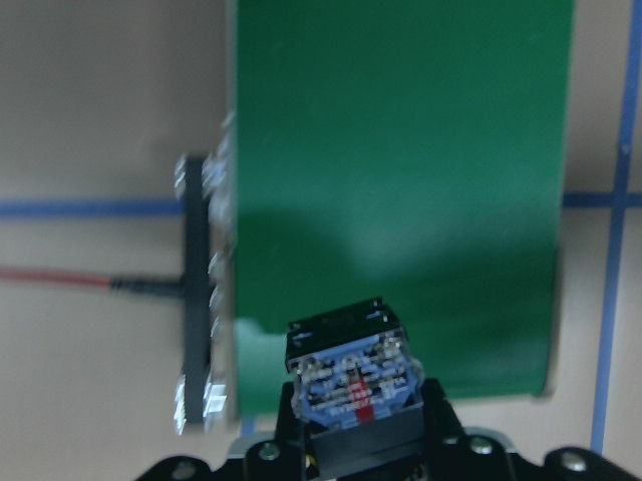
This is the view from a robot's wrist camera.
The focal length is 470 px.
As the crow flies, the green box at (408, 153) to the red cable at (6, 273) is 0.224 metres.
